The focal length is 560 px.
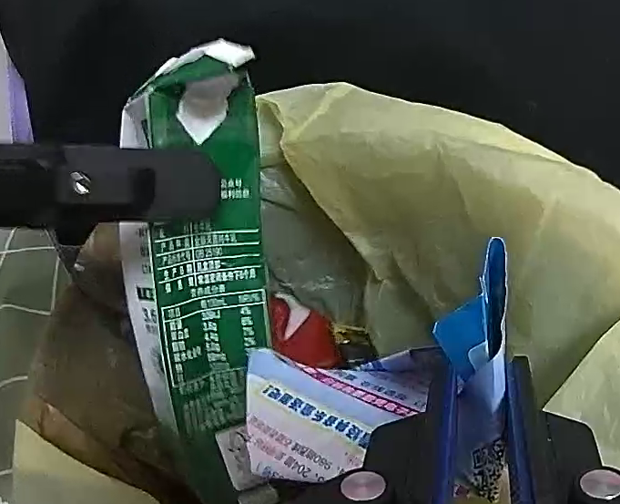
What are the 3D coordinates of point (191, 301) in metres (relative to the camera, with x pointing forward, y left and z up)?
(0.171, 0.037, -0.015)

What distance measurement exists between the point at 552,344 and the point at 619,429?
0.102 feet

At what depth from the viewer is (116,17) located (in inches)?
10.00

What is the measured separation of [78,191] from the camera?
129 mm

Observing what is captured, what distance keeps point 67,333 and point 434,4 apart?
0.209 m

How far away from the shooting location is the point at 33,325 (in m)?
0.334

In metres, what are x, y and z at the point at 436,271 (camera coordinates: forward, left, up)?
(0.168, -0.038, -0.006)

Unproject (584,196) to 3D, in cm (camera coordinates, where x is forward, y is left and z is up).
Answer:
(13.7, -7.3, 1.5)

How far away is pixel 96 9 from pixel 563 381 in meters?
0.267

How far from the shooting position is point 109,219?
0.465ft

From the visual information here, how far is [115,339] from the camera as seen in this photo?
0.208m

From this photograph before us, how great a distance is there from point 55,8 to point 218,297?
20.5 cm

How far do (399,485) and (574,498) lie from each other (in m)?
0.026

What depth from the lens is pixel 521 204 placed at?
5.77 inches

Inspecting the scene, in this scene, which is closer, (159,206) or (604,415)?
(604,415)

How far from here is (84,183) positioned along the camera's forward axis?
0.131 m

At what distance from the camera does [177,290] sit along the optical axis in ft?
0.556

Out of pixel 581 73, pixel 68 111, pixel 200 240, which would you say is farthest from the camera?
pixel 68 111

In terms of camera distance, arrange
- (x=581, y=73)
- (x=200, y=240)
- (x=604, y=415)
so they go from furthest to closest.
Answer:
(x=581, y=73), (x=200, y=240), (x=604, y=415)

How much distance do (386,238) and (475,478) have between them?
0.086 meters

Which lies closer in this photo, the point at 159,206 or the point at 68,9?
the point at 159,206

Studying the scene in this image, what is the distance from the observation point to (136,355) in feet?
0.676

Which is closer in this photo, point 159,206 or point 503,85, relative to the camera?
point 159,206
